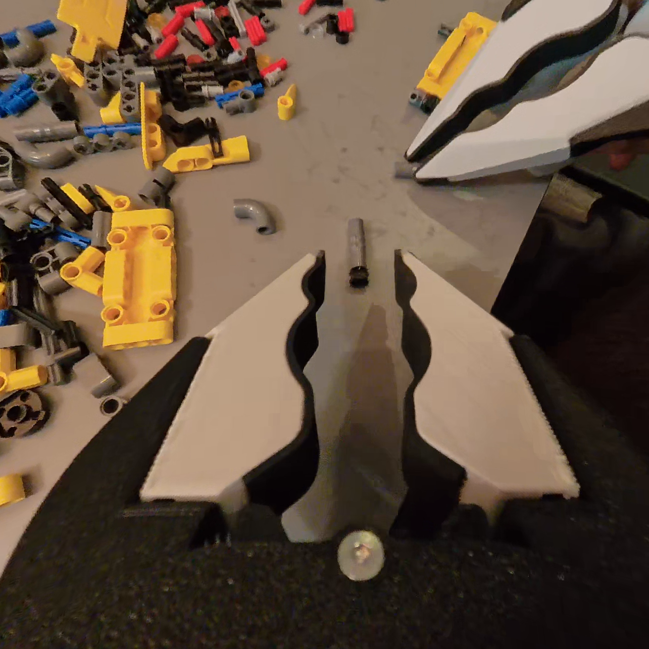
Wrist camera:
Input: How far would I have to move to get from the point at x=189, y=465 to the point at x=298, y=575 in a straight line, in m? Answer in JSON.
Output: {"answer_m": 0.027}
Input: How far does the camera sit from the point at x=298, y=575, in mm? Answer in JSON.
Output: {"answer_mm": 53}
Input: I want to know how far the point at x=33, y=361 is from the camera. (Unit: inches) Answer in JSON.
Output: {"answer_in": 6.3}
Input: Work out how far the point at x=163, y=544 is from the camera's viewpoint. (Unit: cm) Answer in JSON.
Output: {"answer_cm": 6.1}
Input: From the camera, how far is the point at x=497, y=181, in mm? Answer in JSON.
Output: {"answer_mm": 191}
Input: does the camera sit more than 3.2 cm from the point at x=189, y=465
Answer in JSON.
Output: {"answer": true}
